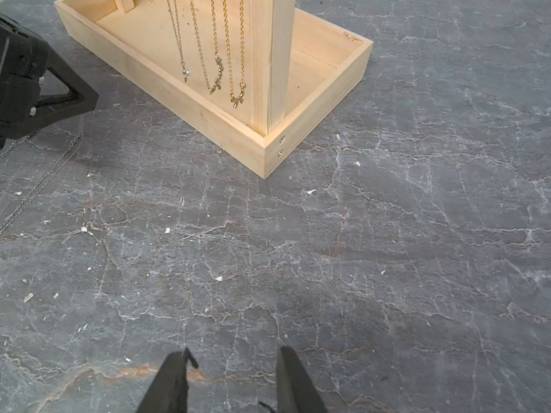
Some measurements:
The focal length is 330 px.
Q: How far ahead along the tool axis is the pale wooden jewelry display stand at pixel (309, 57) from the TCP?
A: ~306 millimeters
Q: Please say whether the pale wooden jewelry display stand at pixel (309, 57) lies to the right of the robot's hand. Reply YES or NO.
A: YES
